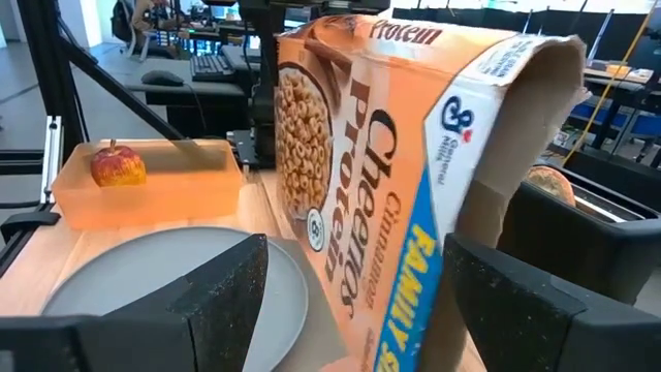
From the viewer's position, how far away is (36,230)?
0.453 meters

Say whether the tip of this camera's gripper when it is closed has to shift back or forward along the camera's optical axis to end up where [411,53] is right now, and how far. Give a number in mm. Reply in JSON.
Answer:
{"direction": "forward", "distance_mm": 41}

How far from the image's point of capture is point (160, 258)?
421mm

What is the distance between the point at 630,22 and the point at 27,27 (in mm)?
4942

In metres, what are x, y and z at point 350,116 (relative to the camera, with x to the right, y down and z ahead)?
(0.014, -0.046, 0.217)

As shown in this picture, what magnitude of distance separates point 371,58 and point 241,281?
149 millimetres

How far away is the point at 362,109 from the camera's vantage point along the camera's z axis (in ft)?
0.655

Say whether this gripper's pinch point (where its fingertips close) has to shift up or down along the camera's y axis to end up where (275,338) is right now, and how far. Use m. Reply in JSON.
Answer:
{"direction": "down", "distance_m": 0.132}

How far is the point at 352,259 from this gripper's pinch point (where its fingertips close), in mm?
106

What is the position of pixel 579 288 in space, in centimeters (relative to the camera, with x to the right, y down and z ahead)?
(5.2, 2.1, 6.9)

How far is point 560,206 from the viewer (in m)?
0.368

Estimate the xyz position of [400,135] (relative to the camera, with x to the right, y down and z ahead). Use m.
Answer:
(0.033, -0.024, 0.156)

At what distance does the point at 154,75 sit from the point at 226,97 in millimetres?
219

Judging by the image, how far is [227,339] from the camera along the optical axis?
0.244 ft

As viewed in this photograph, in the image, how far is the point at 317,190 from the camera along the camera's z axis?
28.6 cm

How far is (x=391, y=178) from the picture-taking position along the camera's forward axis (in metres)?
0.164

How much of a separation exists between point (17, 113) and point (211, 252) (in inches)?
139.43

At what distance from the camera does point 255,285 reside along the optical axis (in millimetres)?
91

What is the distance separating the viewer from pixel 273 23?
1.103ft

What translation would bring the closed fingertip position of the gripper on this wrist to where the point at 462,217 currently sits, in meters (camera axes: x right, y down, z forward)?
(0.039, -0.008, 0.016)

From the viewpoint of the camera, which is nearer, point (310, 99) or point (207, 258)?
point (310, 99)

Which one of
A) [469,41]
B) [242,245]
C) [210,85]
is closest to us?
[242,245]

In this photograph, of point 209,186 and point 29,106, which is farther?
point 29,106

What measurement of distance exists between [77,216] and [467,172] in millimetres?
527

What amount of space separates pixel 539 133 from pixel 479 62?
1.38 inches

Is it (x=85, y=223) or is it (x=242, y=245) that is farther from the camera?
(x=85, y=223)

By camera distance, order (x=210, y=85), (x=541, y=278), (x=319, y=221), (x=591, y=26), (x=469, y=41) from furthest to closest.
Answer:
(x=591, y=26) → (x=210, y=85) → (x=319, y=221) → (x=469, y=41) → (x=541, y=278)
